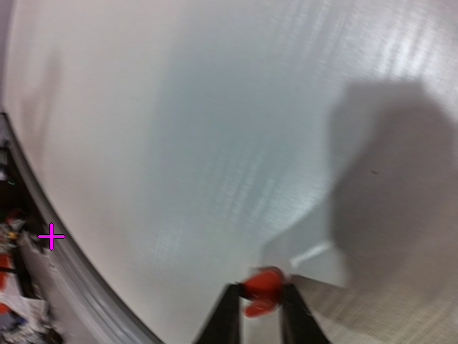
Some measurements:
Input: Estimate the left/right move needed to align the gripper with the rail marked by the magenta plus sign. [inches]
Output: Left 9.8 in.
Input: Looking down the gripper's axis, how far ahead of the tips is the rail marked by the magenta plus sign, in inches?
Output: 5.1 in.
